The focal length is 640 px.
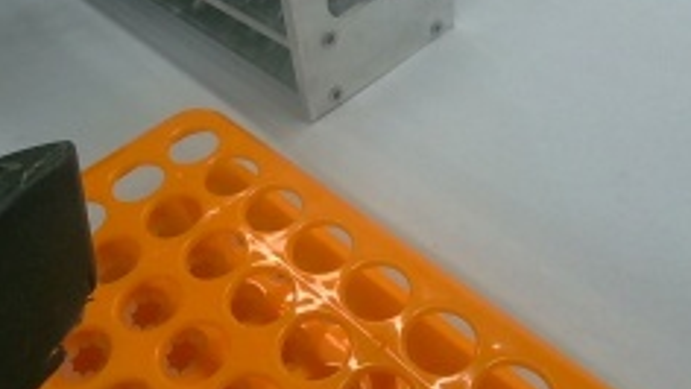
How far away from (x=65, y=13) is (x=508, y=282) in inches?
12.47

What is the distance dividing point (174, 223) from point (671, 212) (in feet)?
0.59

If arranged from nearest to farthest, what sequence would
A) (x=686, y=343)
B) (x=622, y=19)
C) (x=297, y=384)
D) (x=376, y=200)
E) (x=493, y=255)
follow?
(x=297, y=384), (x=686, y=343), (x=493, y=255), (x=376, y=200), (x=622, y=19)

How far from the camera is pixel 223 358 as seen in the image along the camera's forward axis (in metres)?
0.17

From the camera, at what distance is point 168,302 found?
18.2 cm

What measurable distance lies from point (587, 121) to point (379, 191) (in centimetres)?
9.8

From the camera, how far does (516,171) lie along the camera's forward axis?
0.26 meters

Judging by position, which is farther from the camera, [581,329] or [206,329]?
[581,329]

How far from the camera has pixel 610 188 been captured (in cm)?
24.8

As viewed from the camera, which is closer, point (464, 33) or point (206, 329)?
point (206, 329)

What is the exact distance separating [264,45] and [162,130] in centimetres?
8.4

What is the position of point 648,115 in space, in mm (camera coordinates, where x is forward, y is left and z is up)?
(273, -132, 35)

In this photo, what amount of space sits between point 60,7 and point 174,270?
0.927 ft

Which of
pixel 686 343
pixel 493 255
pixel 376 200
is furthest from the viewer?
pixel 376 200

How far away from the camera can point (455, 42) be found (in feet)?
1.07

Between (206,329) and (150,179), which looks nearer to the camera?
(206,329)

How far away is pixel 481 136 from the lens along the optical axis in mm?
277

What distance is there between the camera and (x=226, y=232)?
7.57 inches

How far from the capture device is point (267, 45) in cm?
29.0

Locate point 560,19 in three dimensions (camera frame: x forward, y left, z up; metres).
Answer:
(0.329, -0.114, 0.093)

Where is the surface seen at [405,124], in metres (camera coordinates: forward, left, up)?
(0.287, -0.027, 0.032)

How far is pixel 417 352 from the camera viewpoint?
0.539 ft

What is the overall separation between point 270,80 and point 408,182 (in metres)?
0.10
